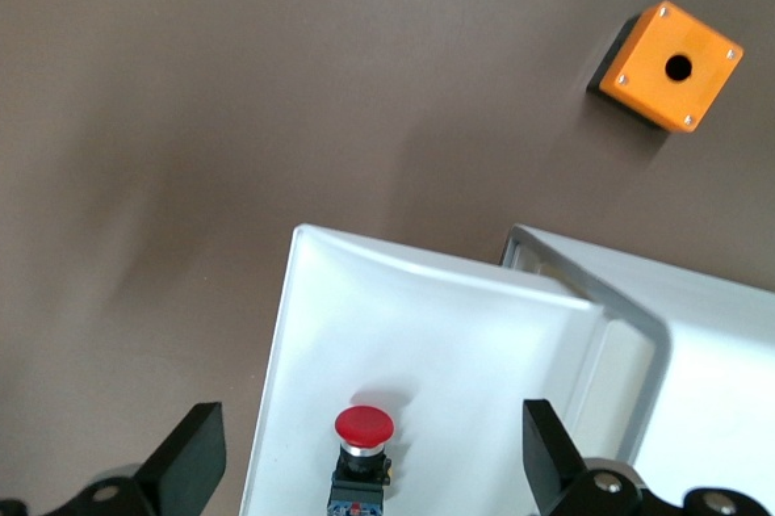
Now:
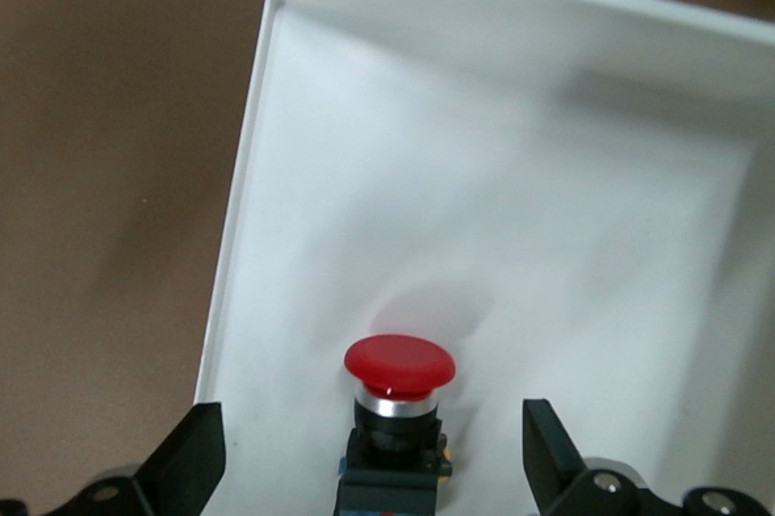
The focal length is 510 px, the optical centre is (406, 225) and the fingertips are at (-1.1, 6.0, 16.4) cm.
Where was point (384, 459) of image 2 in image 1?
[354, 476]
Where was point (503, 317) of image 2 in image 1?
[425, 397]
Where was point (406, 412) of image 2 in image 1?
[366, 454]
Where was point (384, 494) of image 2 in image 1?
[354, 493]
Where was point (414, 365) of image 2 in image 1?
[371, 430]
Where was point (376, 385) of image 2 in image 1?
[350, 441]
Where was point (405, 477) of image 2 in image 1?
[365, 485]
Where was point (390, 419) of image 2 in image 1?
[357, 457]
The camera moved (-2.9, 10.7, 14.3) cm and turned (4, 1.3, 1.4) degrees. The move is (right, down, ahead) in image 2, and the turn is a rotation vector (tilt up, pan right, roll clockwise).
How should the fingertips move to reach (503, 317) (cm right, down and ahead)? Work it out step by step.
Match in image 1: (425, 397)
Lens distortion: small
Corrected for the turn = (425, 397) rotated by (-4, -1.3, -1.4) degrees = (419, 437)
Parallax in y = 437 − 317 = 120 px
Pixels from centre = 437 − 225 = 212 px
Depth = (focal length × move down − pixels from centre × move ahead) / parallax = (510 × 10.7 − 212 × 14.3) / 120 = (5457 − 3031.6) / 120 = 2425.4 / 120 = 20.2 cm
Right of the camera = (x − centre x) × depth / focal length = (503 − 406) × 20.2 / 510 = 3.8 cm
Down from the camera = (y − centre y) × depth / focal length = (317 − 225) × 20.2 / 510 = 3.6 cm
Offset = (right, down, depth) − fingertips = (3.8, 3.6, 20.2) − (-1.1, 6.0, 16.4) = (4.9, -2.4, 3.8) cm
Between the fingers? no
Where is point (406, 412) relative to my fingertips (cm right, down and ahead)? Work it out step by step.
Match in image 1: (366, 454)
Lens distortion: small
Corrected for the turn = (366, 454) rotated by (-4, -1.3, -1.4) degrees = (359, 500)
Parallax in y = 500 − 412 = 88 px
Pixels from centre = 500 − 225 = 275 px
Depth = (focal length × move down − pixels from centre × move ahead) / parallax = (510 × 10.7 − 275 × 14.3) / 88 = (5457 − 3932.5) / 88 = 1524.5 / 88 = 17.3 cm
Right of the camera = (x − centre x) × depth / focal length = (406 − 406) × 17.3 / 510 = 0.0 cm
Down from the camera = (y − centre y) × depth / focal length = (412 − 225) × 17.3 / 510 = 6.3 cm
Offset = (right, down, depth) − fingertips = (0.0, 6.3, 17.3) − (-1.1, 6.0, 16.4) = (1.1, 0.3, 0.9) cm
Between the fingers? maybe
